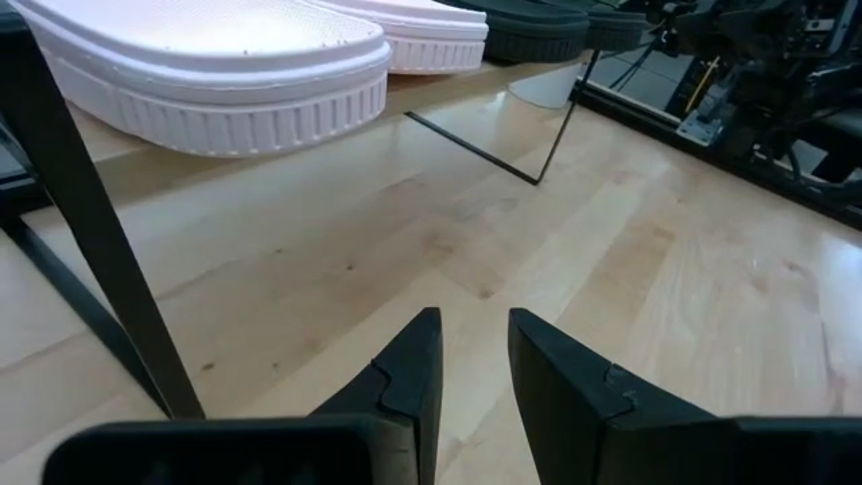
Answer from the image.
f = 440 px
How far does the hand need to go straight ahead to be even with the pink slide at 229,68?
7 millimeters
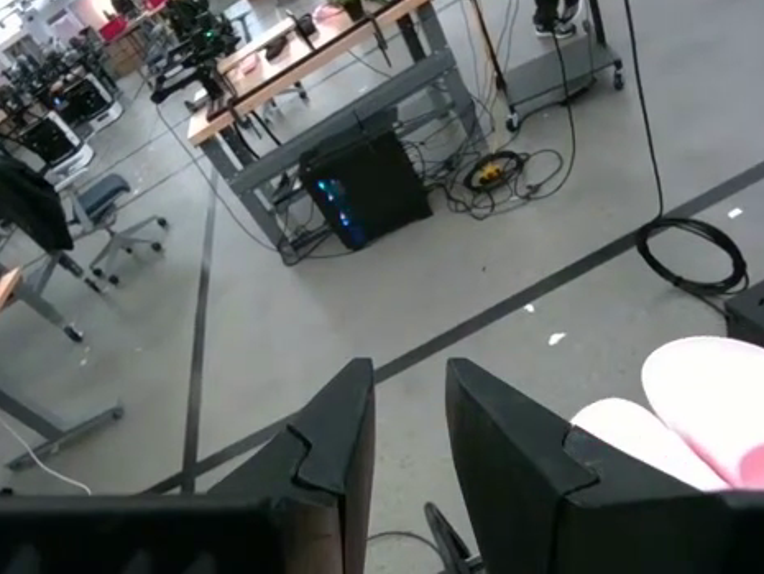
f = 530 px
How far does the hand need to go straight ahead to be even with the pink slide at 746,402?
199 millimeters
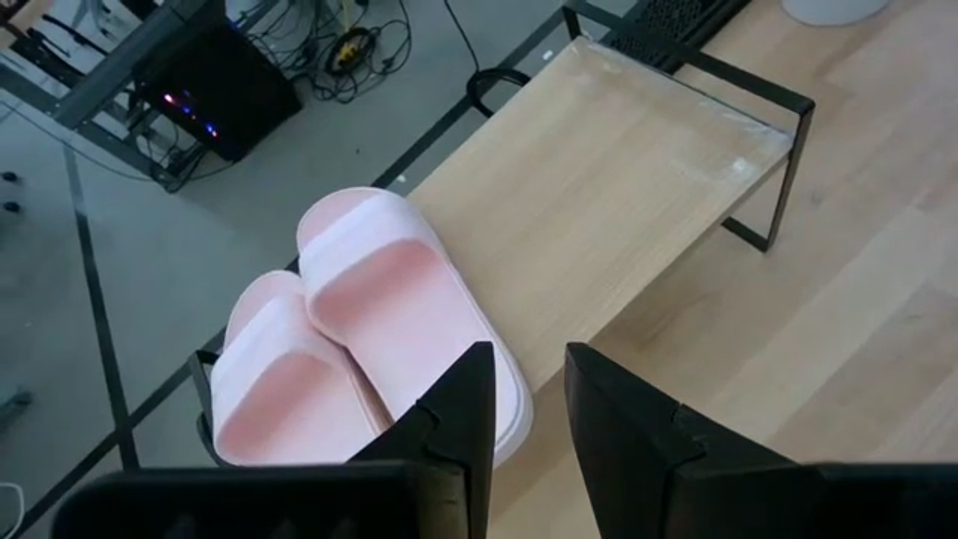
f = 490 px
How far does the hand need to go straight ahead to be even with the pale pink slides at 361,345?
188 millimeters
